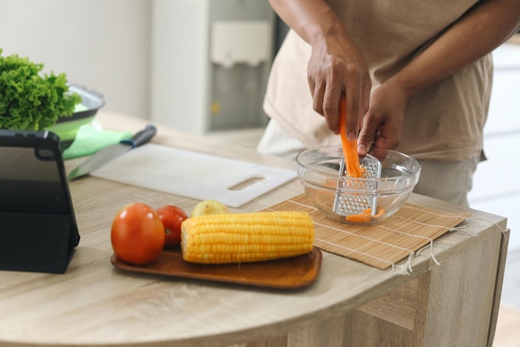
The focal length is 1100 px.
the corn cob seen at (x=246, y=236) broader than 0.15 metres
A: No
B: Yes
A

Camera distance of the kitchen knife seen at (x=112, y=152)?
A: 0.53 metres
B: 0.81 metres
C: 1.25 metres
D: 1.90 metres
D

What's the z-distance of the bamboo placemat seen at (x=378, y=235) from the camera?
A: 3.21 metres
B: 1.55 metres
C: 6.66 metres
D: 13.81 metres
B

